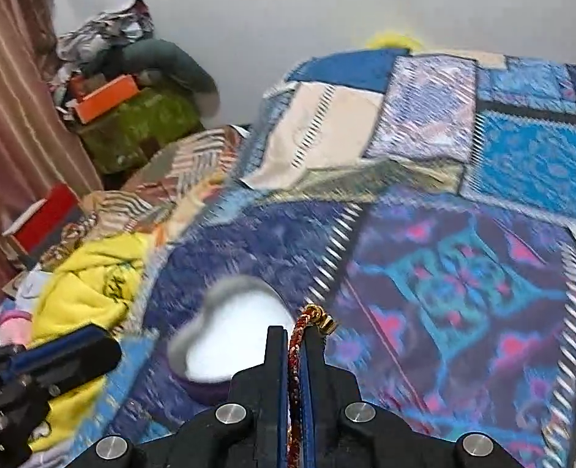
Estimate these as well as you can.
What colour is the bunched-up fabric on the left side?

The bunched-up fabric on the left is bright yellow.

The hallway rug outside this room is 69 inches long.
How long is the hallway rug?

The hallway rug is 69 inches long.

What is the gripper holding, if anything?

A twisted red and gold cord

how far apart the spot @ (230, 337) and pixel (160, 161)
In cm, please. Answer in JSON.

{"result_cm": 102.8}

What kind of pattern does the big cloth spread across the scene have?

It has a patchwork pattern of differently printed panels.

Camera-to-spot @ (230, 337) range, in cm? Answer in JSON.

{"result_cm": 26.6}

